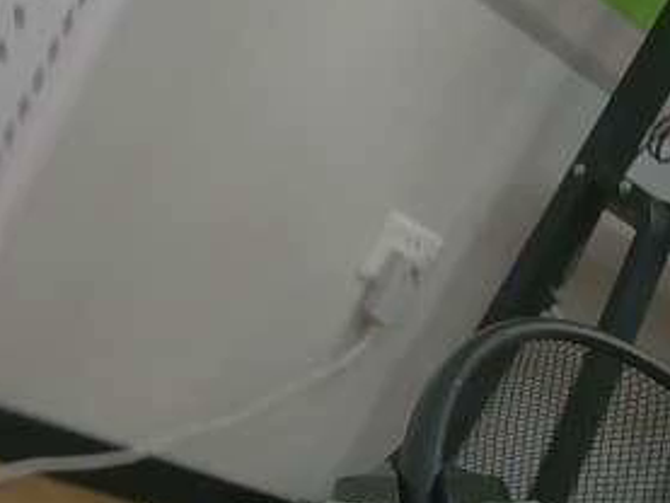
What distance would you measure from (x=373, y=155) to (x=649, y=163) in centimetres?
40.2

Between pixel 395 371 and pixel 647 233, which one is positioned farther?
pixel 395 371

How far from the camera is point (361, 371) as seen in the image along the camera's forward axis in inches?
45.47

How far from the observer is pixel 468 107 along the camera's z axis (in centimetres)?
110.1

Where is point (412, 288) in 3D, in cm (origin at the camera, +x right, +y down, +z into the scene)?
(9.1, 4.4, 110.6)

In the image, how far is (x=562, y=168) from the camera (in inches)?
46.54

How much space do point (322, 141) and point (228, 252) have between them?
158 mm

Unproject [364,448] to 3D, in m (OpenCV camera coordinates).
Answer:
(0.037, 0.248, 1.191)

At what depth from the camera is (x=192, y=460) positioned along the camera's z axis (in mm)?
1095

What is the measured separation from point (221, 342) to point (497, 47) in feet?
1.506

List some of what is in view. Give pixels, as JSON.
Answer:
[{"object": "mesh wall", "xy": [656, 482]}]

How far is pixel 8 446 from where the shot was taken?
3.239 ft

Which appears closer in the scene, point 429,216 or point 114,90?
point 114,90

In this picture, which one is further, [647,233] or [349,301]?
[349,301]

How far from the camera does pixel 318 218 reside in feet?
3.504

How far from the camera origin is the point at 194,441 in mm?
1092

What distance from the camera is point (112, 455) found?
1.031 m

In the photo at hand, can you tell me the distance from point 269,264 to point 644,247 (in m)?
0.401
